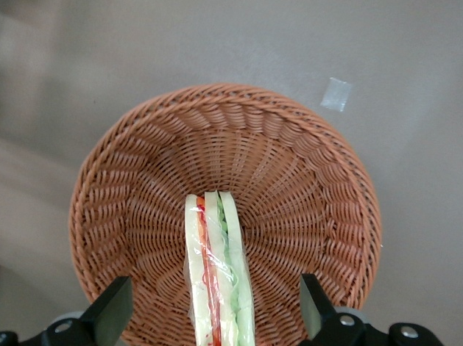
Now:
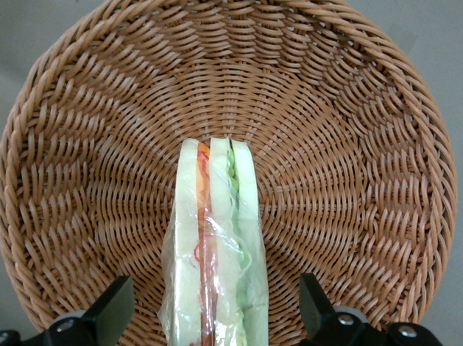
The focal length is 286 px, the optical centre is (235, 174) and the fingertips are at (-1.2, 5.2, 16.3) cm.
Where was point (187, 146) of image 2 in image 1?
[189, 201]
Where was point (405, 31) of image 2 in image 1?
[340, 83]
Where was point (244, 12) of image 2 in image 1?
[213, 108]
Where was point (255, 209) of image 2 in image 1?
[239, 243]
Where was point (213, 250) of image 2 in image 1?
[214, 274]
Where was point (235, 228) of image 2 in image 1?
[227, 259]
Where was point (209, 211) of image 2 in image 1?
[209, 249]
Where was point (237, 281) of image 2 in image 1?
[230, 294]
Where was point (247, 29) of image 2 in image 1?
[218, 114]
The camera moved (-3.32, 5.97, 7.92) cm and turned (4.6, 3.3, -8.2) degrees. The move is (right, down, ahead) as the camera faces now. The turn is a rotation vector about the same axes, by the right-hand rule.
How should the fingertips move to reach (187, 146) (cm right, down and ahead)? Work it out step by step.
Same point in image 1: (189, 201)
Lens distortion: small
Corrected for the turn = (189, 201) rotated by (-4.6, -3.3, 8.2) degrees = (166, 217)
Disparity in y = 217 - 146 = 71 px
Pixels from centre = 217 - 174 = 43 px
Depth = (focal length · move down - pixels from centre · move ahead) / disparity = (286 · 5.97 - 43 · 7.92) / 71 = (1707.42 - 340.56) / 71 = 1366.86 / 71 = 19.3 cm
Right of the camera = (x - centre x) · depth / focal length = (187 - 235) · 19.3 / 286 = -3.2 cm
Down from the camera = (y - centre y) · depth / focal length = (146 - 174) · 19.3 / 286 = -1.9 cm
Offset = (right, down, depth) - fingertips = (-3.2, -1.9, 19.3) - (-1.2, 5.2, 16.3) = (-2.0, -7.1, 3.0) cm
Between the fingers? no
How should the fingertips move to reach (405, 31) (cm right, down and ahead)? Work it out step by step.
Same point in image 1: (340, 83)
Lens distortion: small
Corrected for the turn = (340, 83) rotated by (-4.6, -3.3, 8.2) degrees = (330, 123)
Disparity in y = 123 - 31 = 92 px
Pixels from centre = 123 - 174 = -51 px
Depth = (focal length · move down - pixels from centre · move ahead) / disparity = (286 · 5.97 - (-51) · 7.92) / 92 = (1707.42 - (-403.92)) / 92 = 2111.34 / 92 = 22.9 cm
Right of the camera ≈ 13.7 cm
Down from the camera ≈ -11.6 cm
Offset = (right, down, depth) - fingertips = (13.7, -11.6, 22.9) - (-1.2, 5.2, 16.3) = (14.9, -16.8, 6.6) cm
Between the fingers? no
